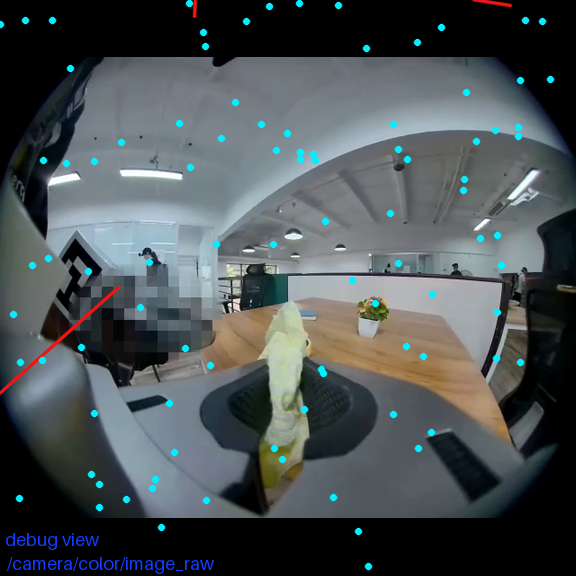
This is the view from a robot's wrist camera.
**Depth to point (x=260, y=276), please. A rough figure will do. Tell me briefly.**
About 1.9 metres from the camera.

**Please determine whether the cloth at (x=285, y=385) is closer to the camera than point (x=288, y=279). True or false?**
true

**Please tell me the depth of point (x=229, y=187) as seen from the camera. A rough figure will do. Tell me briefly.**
3.0 metres.

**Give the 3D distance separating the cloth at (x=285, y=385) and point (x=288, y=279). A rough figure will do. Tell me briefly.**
The distance is about 1.5 metres.

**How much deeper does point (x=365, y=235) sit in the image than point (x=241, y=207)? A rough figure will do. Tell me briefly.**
The gap is 2.6 metres.

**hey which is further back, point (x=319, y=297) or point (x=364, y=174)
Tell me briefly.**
Point (x=364, y=174) sits farther back.

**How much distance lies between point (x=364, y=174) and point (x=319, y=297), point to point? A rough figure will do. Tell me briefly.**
I get 3.5 metres.

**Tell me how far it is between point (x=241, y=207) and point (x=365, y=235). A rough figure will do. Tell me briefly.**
I'd say 5.0 metres.

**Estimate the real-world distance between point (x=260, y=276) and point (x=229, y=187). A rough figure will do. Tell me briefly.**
That's roughly 3.2 metres.

